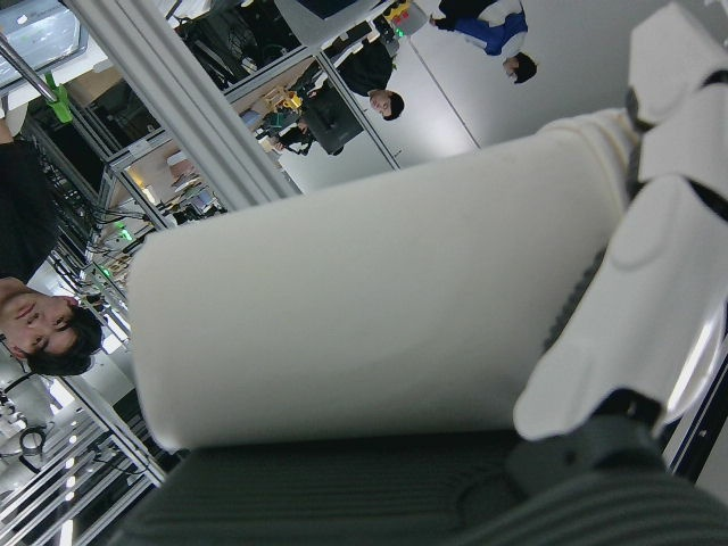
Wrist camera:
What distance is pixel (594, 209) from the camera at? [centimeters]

9.8 centimeters or so.

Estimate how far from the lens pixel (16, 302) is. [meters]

Close to 1.309 meters.

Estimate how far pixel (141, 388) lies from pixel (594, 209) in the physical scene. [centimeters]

It's about 10.2 centimeters.

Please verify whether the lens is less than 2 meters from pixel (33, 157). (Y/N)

Y

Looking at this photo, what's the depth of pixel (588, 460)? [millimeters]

Roughly 70 millimeters.

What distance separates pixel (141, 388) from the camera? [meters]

It's about 0.118 meters away.

